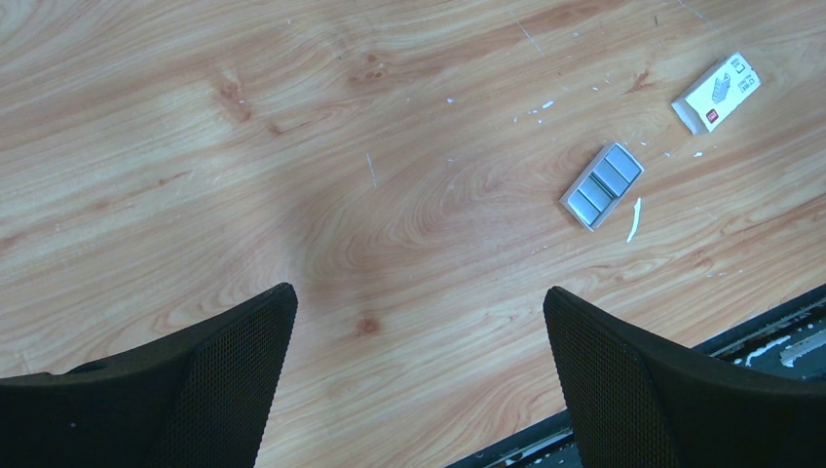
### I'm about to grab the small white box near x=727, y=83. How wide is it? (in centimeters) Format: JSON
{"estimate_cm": 3.3}

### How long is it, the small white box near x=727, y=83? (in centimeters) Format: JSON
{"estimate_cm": 5.8}

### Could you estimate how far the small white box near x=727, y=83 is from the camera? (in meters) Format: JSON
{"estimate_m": 0.297}

